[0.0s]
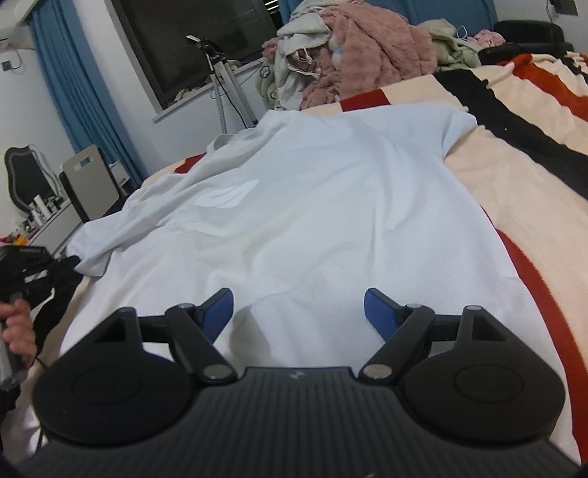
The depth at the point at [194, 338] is 7.1 cm.
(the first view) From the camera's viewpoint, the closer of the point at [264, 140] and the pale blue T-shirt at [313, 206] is the pale blue T-shirt at [313, 206].
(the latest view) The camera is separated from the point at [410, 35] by 82.2 cm.
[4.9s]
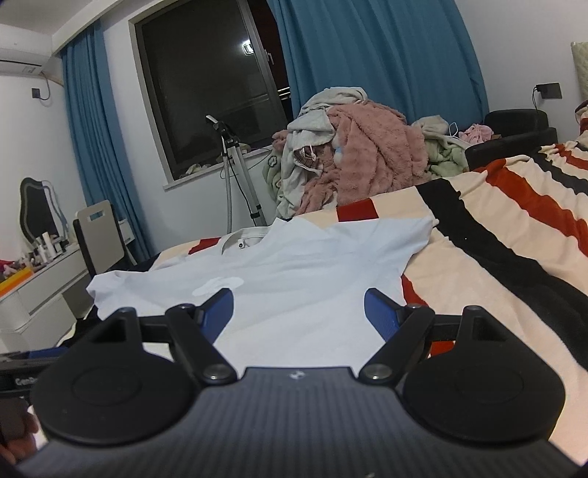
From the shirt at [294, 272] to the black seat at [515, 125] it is 166.0 cm.
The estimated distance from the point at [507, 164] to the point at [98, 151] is 234.4 cm.
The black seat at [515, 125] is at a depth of 117.8 cm.
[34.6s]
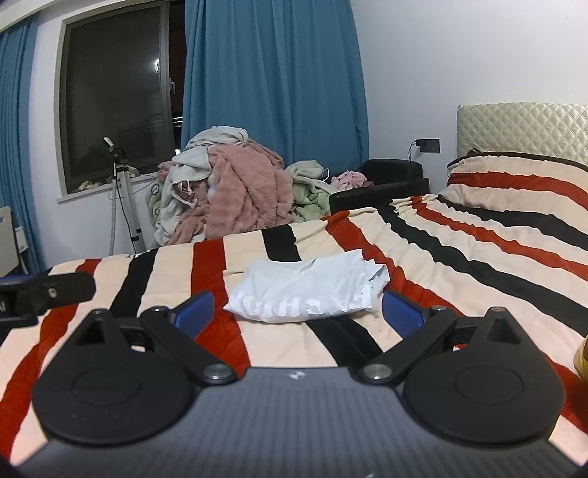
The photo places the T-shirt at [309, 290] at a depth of 46.8 cm.
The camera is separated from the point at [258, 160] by 139.9 cm.
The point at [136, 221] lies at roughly 147.0 cm from the camera.
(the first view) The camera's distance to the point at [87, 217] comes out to 102.5 cm.
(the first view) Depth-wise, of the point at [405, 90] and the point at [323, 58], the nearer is the point at [405, 90].
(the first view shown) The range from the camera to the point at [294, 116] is 43.7 cm.
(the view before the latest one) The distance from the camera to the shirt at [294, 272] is 44.5 cm.
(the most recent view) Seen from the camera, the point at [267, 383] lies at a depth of 5.4 cm.
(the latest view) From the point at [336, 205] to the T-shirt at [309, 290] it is 93.2 cm.
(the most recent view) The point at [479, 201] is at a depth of 87.5 cm.
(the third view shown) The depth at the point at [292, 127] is 186.3 cm.
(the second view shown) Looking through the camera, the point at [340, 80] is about 151.7 cm away.
